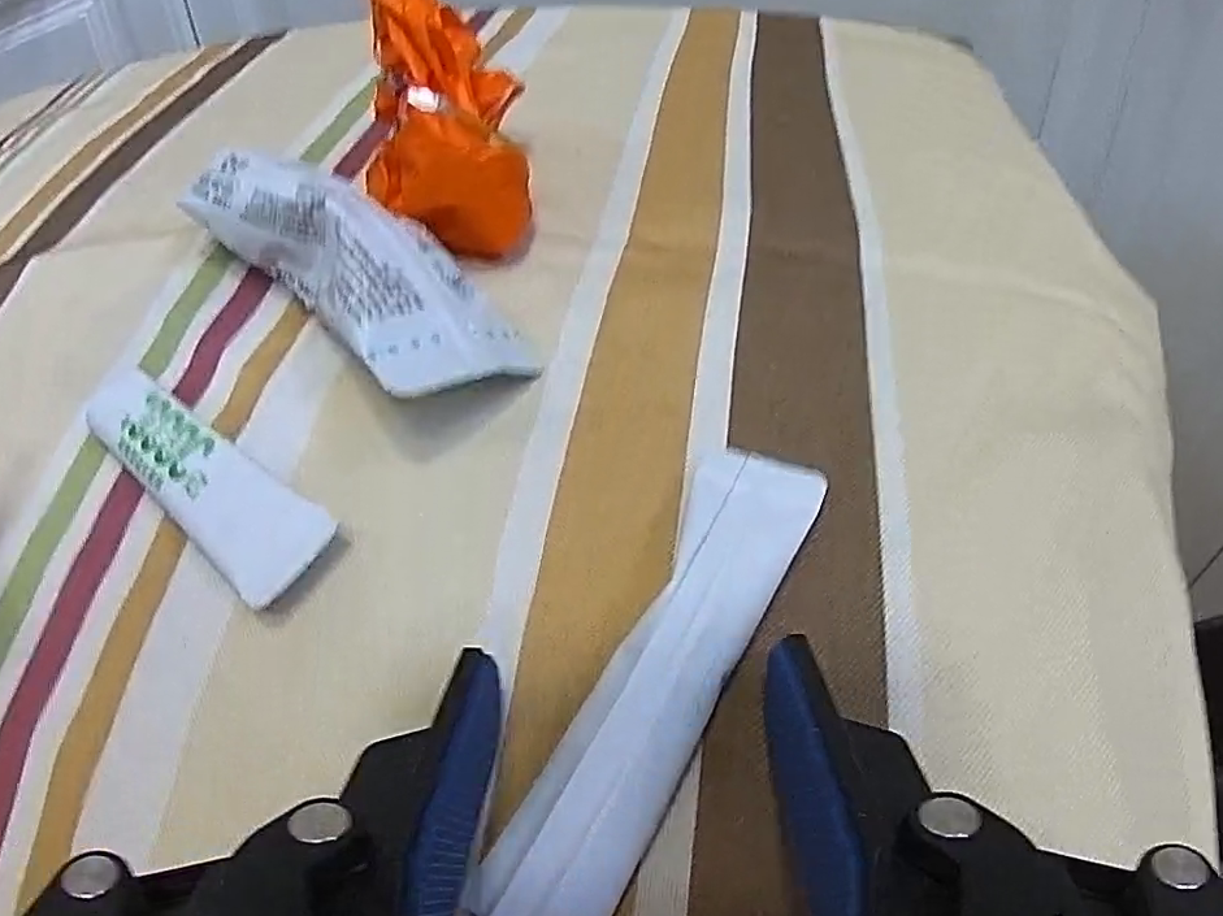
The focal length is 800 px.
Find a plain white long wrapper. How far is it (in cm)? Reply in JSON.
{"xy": [551, 885], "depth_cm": 10.4}
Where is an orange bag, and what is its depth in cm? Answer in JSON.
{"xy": [442, 170], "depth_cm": 18.0}
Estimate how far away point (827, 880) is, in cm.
8.1
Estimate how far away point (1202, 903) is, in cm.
5.6
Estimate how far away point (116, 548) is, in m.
0.15
